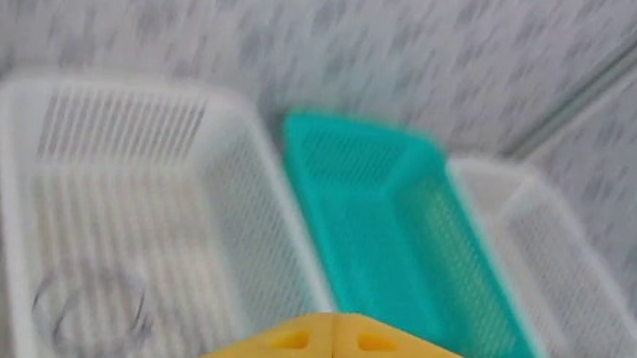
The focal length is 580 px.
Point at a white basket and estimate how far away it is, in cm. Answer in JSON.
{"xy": [157, 242], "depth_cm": 59.7}
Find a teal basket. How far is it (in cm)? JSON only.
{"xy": [401, 250], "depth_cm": 79.5}
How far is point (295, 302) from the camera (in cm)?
54.9
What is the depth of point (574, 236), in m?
0.892
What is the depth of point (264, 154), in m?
0.621
